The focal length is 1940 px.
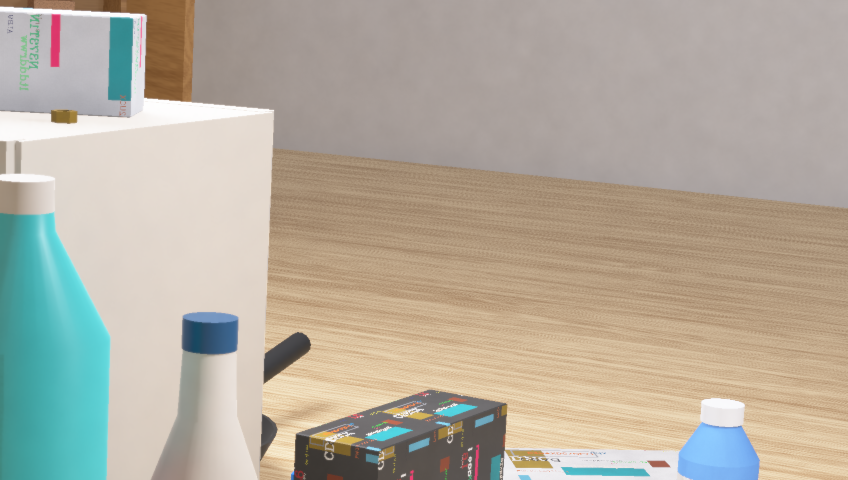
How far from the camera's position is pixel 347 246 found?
9.233 ft

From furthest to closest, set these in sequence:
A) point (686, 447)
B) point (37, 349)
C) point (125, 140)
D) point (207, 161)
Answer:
point (686, 447) → point (207, 161) → point (125, 140) → point (37, 349)

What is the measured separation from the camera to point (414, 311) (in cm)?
233.7

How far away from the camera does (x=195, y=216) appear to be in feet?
3.816

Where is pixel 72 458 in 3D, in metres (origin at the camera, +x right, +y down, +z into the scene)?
(-0.169, 0.105, 0.937)

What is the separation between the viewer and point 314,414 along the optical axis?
5.909 feet

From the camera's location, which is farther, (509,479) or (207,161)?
(509,479)

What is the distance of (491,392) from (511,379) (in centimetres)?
6.8

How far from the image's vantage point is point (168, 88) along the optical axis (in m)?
2.958

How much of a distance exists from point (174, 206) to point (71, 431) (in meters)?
0.234

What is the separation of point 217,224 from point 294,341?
0.597 m

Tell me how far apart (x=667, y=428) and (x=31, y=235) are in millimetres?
990

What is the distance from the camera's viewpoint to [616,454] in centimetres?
171.1

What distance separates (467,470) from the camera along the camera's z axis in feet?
4.588

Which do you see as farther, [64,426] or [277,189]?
[277,189]

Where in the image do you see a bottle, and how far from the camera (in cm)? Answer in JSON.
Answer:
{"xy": [719, 445], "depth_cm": 135.2}

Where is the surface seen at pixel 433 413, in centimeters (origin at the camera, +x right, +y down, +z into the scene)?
(0.7, 12.5, 139.7)

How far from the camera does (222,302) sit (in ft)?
3.953
